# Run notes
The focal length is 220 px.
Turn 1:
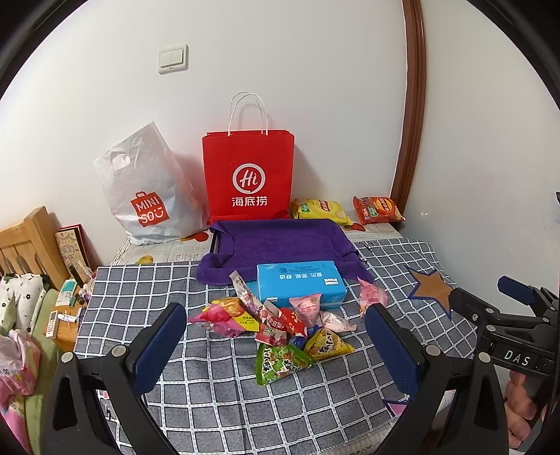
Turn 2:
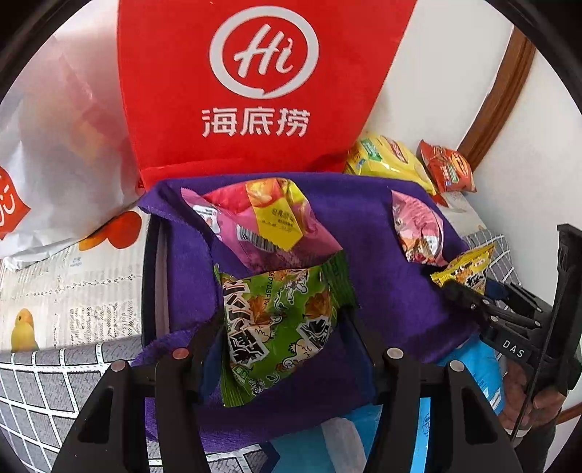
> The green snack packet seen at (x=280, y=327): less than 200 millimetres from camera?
Yes
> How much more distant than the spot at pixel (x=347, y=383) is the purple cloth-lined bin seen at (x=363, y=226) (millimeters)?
From the viewpoint, the purple cloth-lined bin seen at (x=363, y=226) is farther than the spot at pixel (x=347, y=383) by approximately 101 millimetres.
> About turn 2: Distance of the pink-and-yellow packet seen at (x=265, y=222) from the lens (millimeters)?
The estimated depth of the pink-and-yellow packet seen at (x=265, y=222) from the camera is 129 millimetres.
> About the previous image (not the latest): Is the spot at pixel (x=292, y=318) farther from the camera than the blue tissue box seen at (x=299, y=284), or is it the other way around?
Between the spot at pixel (x=292, y=318) and the blue tissue box seen at (x=299, y=284), the greater distance from the camera belongs to the blue tissue box seen at (x=299, y=284).
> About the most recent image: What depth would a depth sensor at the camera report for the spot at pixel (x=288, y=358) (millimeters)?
Along the camera's viewing axis, the spot at pixel (x=288, y=358) is 95 millimetres out.
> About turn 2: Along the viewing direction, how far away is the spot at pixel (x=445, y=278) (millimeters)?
The distance between the lens and the spot at pixel (x=445, y=278) is 170 millimetres.
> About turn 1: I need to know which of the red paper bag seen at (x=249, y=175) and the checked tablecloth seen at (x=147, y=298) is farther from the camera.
Between the red paper bag seen at (x=249, y=175) and the checked tablecloth seen at (x=147, y=298), the more distant from the lens is the red paper bag.
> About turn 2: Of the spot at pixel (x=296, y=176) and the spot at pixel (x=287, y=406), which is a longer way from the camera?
Between the spot at pixel (x=296, y=176) and the spot at pixel (x=287, y=406), the one lying at greater depth is the spot at pixel (x=296, y=176).
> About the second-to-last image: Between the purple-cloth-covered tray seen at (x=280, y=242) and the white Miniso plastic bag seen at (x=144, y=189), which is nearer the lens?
The white Miniso plastic bag seen at (x=144, y=189) and the purple-cloth-covered tray seen at (x=280, y=242) differ in depth, and the closer of them is the white Miniso plastic bag.
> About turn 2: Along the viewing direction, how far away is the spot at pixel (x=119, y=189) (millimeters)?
The photo places the spot at pixel (x=119, y=189) at a depth of 175 millimetres.
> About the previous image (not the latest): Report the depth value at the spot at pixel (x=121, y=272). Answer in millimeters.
The z-distance from the camera to the spot at pixel (x=121, y=272) is 410 millimetres.
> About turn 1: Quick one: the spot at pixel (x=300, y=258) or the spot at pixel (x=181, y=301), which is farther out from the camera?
Measured from the camera, the farther of the spot at pixel (x=181, y=301) and the spot at pixel (x=300, y=258) is the spot at pixel (x=300, y=258).
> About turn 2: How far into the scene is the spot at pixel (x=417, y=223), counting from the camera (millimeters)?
The spot at pixel (x=417, y=223) has a depth from the camera of 203 millimetres.
